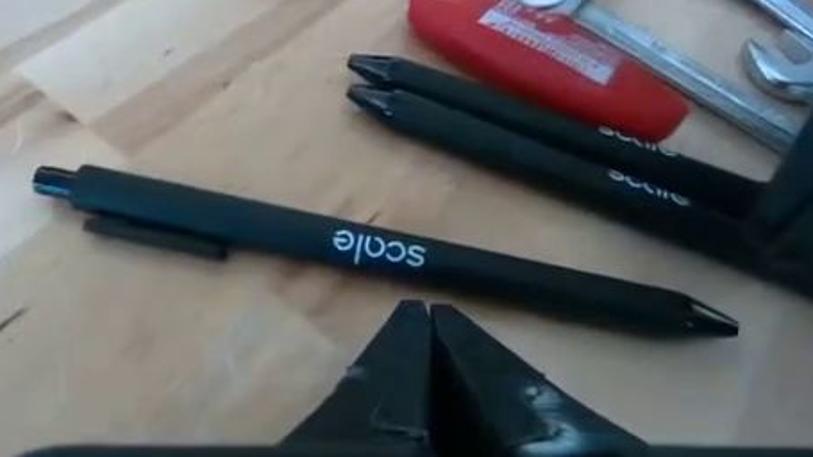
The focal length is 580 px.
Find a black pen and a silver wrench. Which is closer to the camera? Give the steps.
Black pen: pixel (174, 216), depth: about 12.1 cm
Silver wrench: pixel (749, 113), depth: about 14.9 cm
Comparison: 12.1 < 14.9
Closer: black pen
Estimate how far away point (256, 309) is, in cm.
11.9
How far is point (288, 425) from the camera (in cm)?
10.7
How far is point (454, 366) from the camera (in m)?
0.08
